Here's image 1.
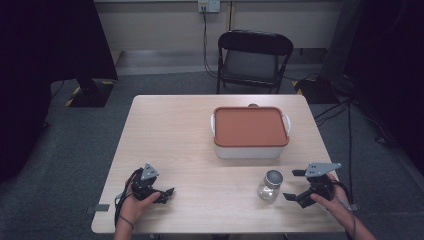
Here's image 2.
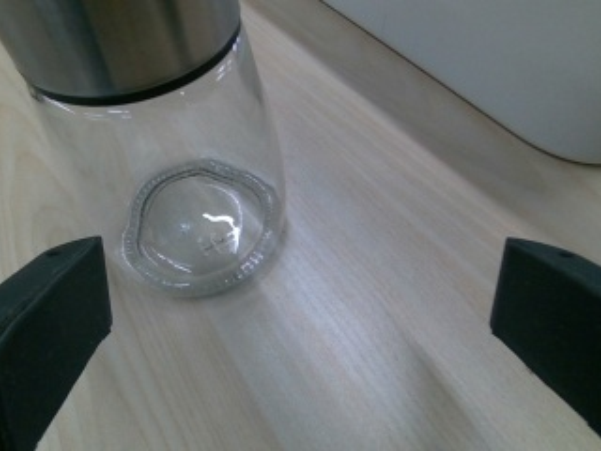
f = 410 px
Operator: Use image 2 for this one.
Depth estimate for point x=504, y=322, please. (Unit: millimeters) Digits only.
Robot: 94
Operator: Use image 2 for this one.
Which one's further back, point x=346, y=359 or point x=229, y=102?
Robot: point x=229, y=102
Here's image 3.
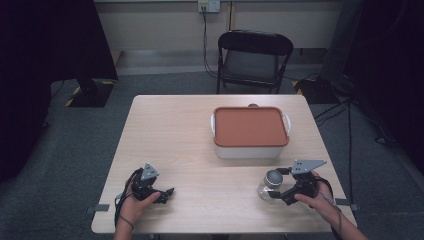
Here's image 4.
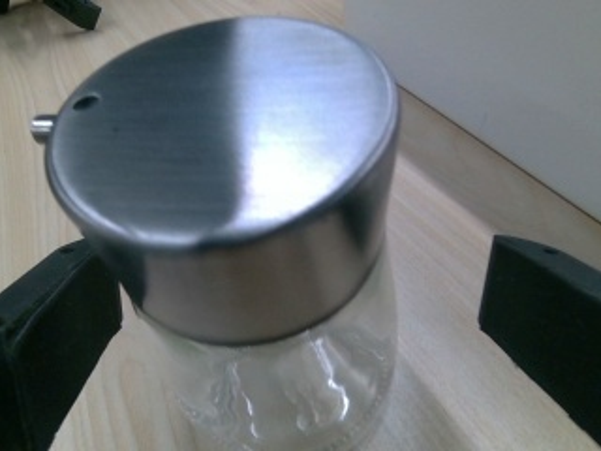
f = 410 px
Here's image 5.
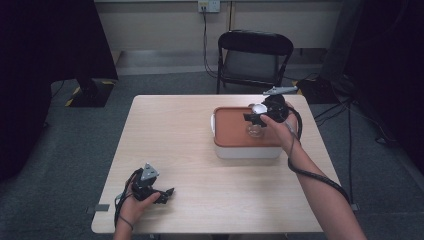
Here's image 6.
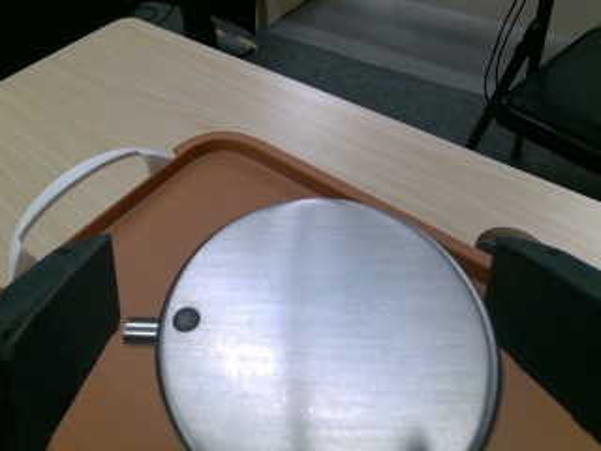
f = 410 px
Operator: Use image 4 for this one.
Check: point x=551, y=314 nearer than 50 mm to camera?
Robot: No.
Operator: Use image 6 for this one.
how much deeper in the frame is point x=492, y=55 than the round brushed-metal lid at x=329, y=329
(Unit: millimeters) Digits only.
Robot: 1414
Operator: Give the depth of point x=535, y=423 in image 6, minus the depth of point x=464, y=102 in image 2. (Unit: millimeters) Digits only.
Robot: -38
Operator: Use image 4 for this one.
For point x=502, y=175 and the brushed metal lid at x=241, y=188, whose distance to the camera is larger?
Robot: point x=502, y=175
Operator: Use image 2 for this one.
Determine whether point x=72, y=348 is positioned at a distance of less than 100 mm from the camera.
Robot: Yes.
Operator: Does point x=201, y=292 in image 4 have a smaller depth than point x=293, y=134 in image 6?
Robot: Yes.
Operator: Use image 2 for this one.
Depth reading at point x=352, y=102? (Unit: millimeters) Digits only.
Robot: 192
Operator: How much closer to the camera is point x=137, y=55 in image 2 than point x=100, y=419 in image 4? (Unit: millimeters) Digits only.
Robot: 63
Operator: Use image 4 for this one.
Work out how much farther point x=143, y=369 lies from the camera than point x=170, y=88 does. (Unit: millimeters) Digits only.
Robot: 80
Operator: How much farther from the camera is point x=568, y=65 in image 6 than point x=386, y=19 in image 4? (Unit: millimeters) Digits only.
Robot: 648
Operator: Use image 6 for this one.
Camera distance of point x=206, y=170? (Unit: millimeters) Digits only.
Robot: 230
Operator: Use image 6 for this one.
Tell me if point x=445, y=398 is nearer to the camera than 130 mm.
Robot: Yes.
